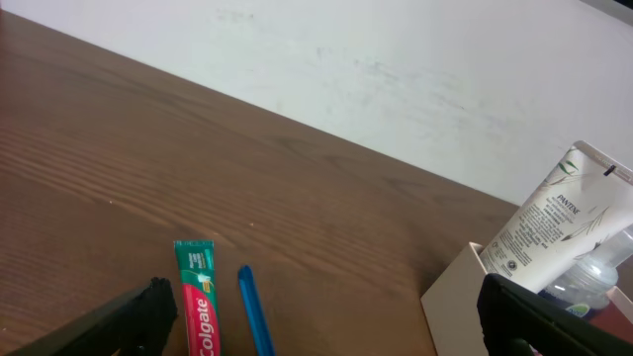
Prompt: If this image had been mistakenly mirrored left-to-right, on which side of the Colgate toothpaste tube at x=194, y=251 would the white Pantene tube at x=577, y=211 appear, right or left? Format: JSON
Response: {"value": "left"}

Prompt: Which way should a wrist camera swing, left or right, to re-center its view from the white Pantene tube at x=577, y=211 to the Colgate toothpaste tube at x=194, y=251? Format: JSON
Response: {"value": "left"}

